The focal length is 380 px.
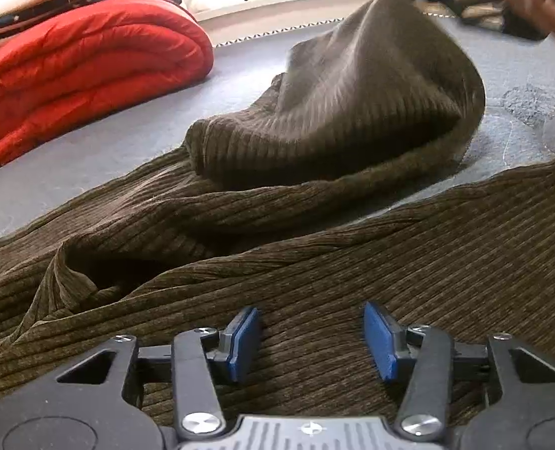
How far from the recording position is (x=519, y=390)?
6.1cm

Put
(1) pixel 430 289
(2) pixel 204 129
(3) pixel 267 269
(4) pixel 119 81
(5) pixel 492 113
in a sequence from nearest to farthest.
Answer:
1. (1) pixel 430 289
2. (3) pixel 267 269
3. (2) pixel 204 129
4. (5) pixel 492 113
5. (4) pixel 119 81

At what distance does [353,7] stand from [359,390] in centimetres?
150.0

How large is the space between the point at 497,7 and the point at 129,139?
19.60 inches

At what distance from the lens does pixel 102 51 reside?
66.0cm

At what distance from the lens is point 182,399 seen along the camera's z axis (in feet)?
0.23

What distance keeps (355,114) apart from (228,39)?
1191 millimetres

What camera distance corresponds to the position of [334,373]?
13.1 centimetres

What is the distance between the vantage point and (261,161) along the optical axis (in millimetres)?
249

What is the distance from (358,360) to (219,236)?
4.18 inches

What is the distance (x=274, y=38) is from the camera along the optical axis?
3.645 ft

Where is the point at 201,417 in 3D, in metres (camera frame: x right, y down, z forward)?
(-0.015, 0.036, 0.064)

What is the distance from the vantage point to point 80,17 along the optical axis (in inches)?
24.40

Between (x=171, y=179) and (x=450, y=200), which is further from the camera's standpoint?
(x=171, y=179)

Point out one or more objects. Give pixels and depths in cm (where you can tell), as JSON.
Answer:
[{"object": "folded red quilt", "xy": [84, 59], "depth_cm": 65.9}, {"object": "brown corduroy pants", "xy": [500, 251], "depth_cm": 15.7}, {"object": "grey mat", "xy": [245, 74]}]

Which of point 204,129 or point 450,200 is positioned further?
point 204,129

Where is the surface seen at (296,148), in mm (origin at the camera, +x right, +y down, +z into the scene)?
(12, -51, 245)

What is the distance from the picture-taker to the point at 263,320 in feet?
0.51
